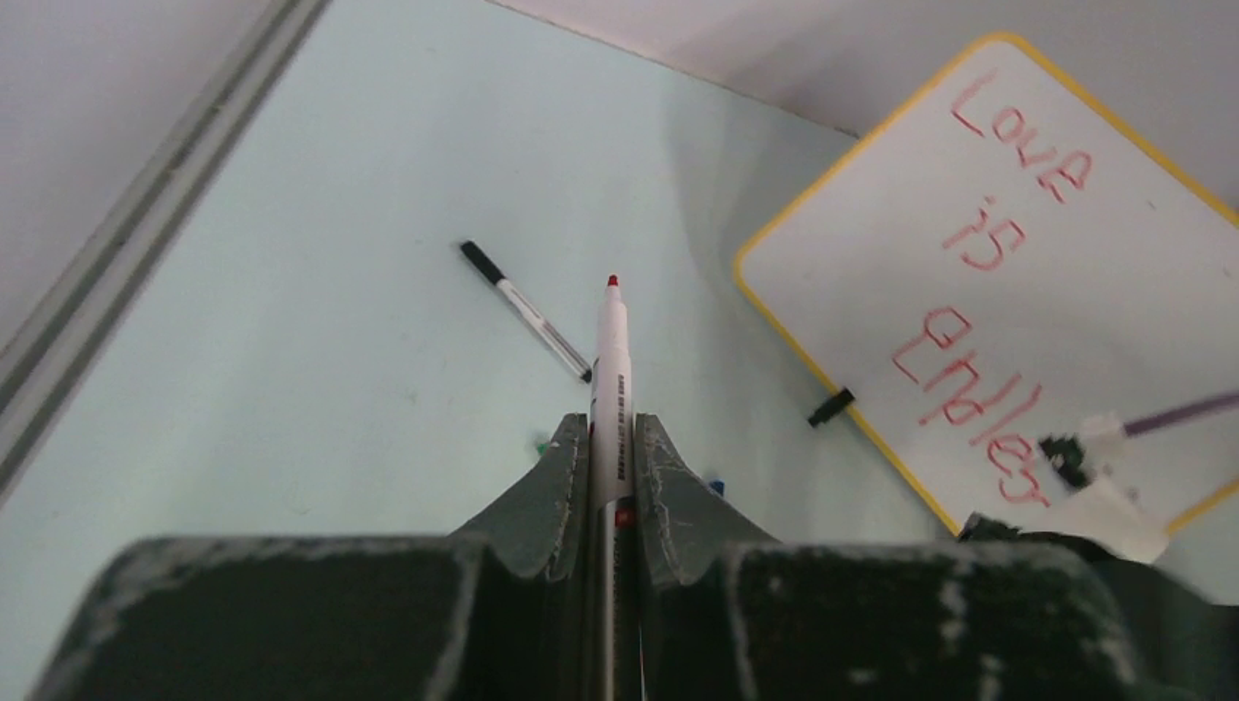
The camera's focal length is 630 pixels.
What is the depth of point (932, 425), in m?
0.472
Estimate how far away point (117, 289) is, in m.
0.389
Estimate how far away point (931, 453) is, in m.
0.472
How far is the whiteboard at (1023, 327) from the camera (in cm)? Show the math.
Real span ≈ 28.5 cm
Endpoints: (902, 474), (1164, 157)
Span in the image = √((1164 − 902)² + (474 − 157)²) = 411 px
Depth = focal length × real span / span in the image = 630 × 28.5 / 411 = 43.7 cm
